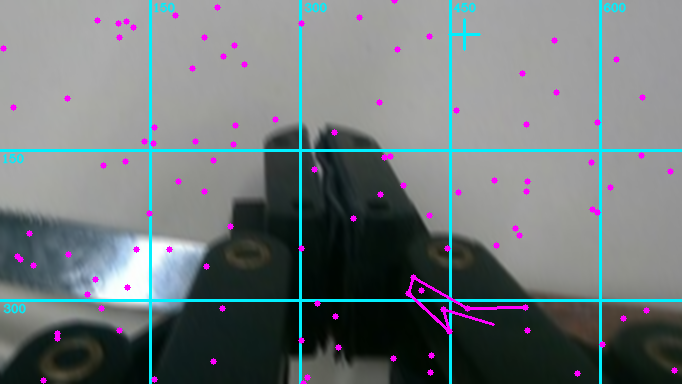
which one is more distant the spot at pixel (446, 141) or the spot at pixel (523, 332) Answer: The spot at pixel (446, 141).
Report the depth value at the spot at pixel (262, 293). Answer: That's 6.7 cm.
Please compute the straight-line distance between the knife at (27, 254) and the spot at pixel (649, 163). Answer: ~13.2 cm
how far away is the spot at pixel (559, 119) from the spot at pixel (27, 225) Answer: Close to 11.8 cm.
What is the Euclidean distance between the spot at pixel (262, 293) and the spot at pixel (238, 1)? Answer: Looks like 8.8 cm.
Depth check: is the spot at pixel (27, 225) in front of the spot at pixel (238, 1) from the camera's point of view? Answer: Yes
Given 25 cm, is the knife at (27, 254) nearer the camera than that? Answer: Yes
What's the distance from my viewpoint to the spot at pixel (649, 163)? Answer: 11.6 cm, roughly.
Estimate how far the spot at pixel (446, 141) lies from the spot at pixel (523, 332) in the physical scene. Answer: 6.0 cm or so.
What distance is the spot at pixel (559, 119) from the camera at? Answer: 11.9 cm.
